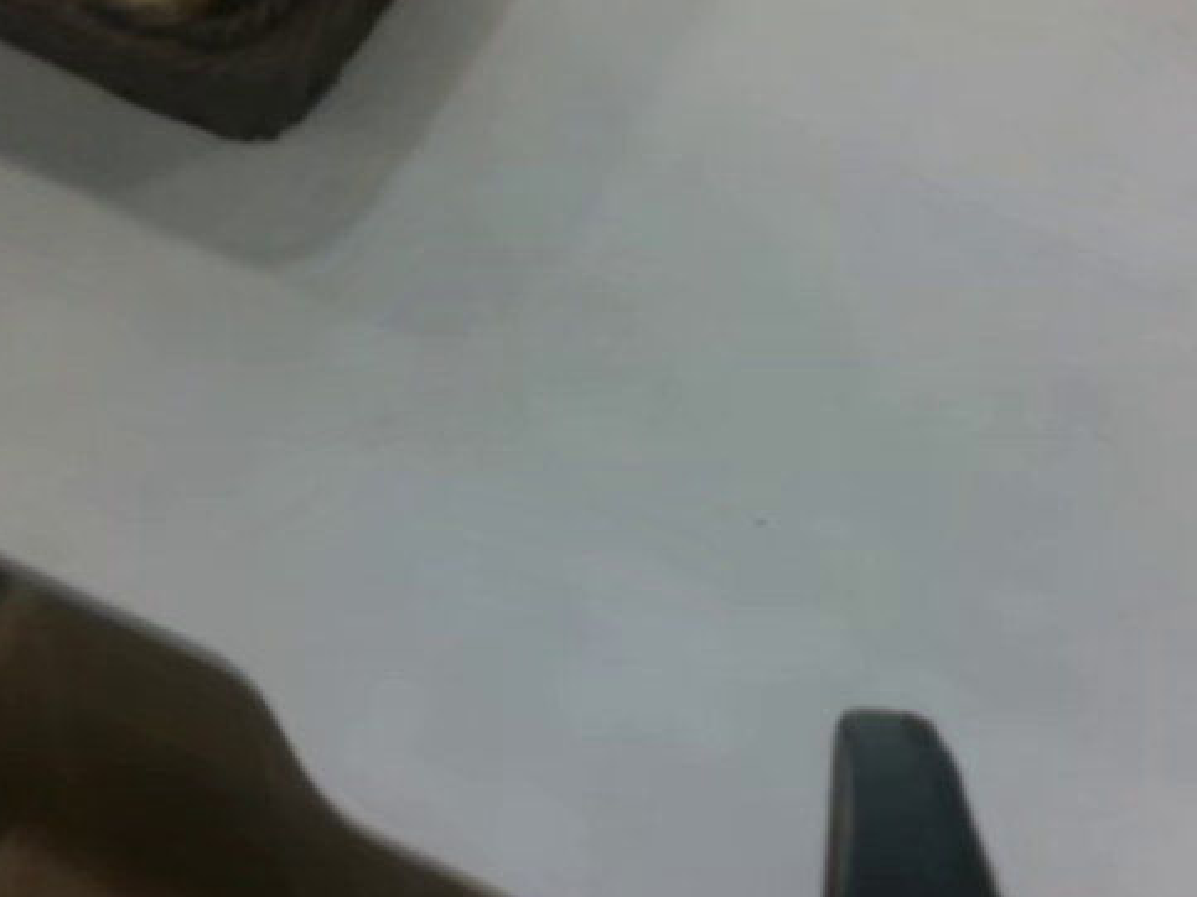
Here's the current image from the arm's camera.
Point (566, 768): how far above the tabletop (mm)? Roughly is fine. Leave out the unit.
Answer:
0
